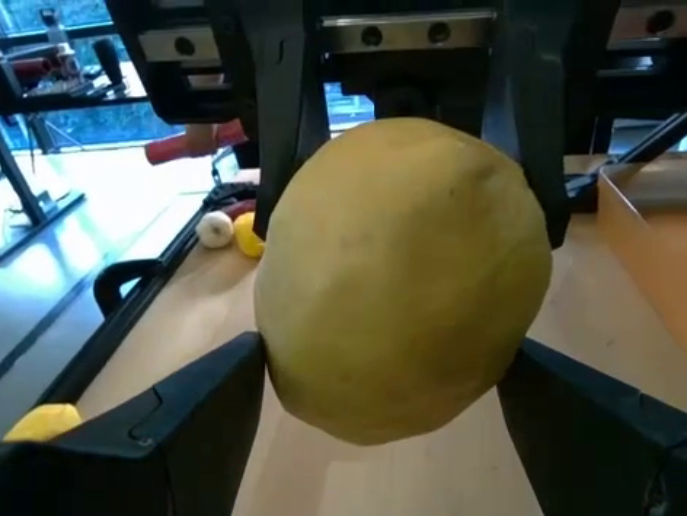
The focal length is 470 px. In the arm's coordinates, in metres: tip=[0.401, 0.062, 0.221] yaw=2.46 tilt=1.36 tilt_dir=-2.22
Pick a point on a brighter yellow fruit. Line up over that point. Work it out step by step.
Brighter yellow fruit: pixel (402, 283)
Spot straight below the gripper: (387, 349)
Error right in the picture ≈ 0.004 m
Error up in the picture ≈ -0.019 m, after correcting for the viewing angle (in raw pixels, the point is above the landing spot)
Picture right, in the arm's axes = (cos(yaw), sin(yaw)) = (cos(2.46), sin(2.46)) = (-0.777, 0.630)
Picture up, in the arm's axes = (-sin(yaw), cos(yaw)) = (-0.630, -0.777)
Move = error right × picture right + error up × picture up = 0.004 × (-0.777, 0.630) + (-0.019) × (-0.630, -0.777) = (0.009, 0.017) m
Goal = tip + move = (0.401, 0.062) + (0.009, 0.017) = (0.410, 0.079) m
Distance to move = √(0.009² + 0.017²) = 0.019 m
Lined up to begin with (within 0.02 m)? 0.019 < 0.02, so yes
